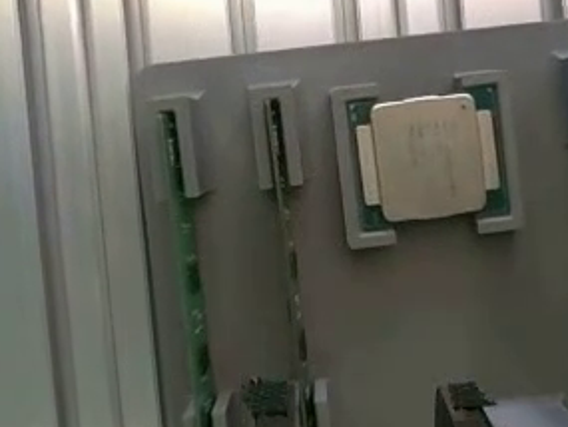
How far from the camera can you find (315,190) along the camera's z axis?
29.0 centimetres

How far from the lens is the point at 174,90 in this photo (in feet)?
0.957

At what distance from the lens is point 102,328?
1.007ft

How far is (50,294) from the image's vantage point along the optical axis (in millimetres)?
307

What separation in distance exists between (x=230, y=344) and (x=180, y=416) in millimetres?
36

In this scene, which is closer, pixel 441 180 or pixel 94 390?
pixel 441 180

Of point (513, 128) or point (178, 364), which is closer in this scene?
point (513, 128)

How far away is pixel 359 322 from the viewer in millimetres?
295

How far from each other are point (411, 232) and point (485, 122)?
0.160 ft

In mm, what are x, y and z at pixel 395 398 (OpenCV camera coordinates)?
(42, 69, 297)

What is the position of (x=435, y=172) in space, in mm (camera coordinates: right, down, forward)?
(54, -15, 276)

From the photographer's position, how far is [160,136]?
0.874 feet

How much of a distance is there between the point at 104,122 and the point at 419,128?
11.9cm

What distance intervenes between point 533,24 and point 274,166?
113mm

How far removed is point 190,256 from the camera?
282 mm

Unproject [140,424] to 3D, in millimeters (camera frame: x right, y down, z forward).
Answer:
(-54, 80, 309)

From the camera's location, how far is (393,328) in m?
0.295

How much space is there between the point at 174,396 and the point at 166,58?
0.128 meters

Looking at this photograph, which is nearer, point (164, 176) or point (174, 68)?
point (164, 176)

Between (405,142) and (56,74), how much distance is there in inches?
5.28

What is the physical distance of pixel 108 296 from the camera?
306 millimetres
